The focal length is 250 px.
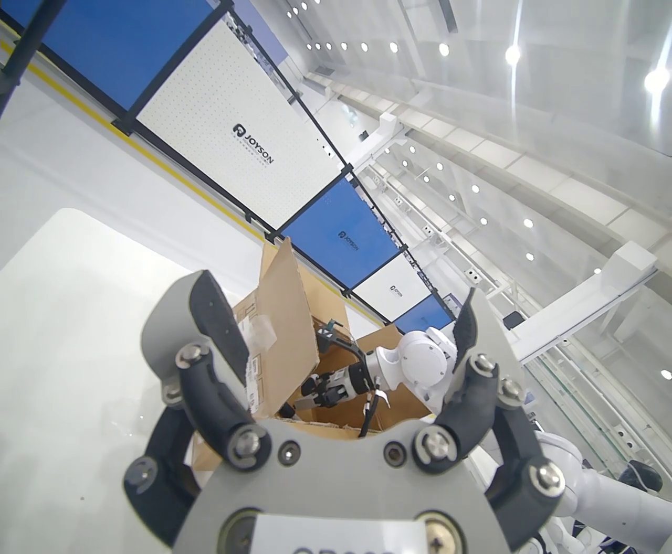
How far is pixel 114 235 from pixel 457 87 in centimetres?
780.8

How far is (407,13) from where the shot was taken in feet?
17.369

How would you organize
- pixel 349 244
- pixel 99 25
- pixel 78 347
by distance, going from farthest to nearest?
1. pixel 349 244
2. pixel 99 25
3. pixel 78 347

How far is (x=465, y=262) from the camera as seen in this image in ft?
23.126

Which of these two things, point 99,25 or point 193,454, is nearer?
point 193,454

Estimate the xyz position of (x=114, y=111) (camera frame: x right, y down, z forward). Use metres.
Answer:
(-1.688, -1.228, 1.715)

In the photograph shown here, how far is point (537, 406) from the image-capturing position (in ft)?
22.414

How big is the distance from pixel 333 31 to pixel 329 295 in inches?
388.32

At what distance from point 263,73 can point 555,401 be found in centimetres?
967.2

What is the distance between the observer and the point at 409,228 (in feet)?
23.202

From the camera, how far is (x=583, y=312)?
5410mm

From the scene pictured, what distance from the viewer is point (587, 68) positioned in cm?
354.3

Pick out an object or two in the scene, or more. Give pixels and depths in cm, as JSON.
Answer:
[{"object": "box", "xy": [284, 314], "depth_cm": 31.2}]

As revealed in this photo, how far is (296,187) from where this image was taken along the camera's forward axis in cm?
253.5

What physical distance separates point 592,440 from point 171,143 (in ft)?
34.799

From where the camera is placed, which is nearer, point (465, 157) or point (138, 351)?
point (138, 351)

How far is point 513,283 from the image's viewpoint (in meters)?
6.697

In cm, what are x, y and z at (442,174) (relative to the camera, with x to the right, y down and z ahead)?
(303.3, -311.8, 752.6)
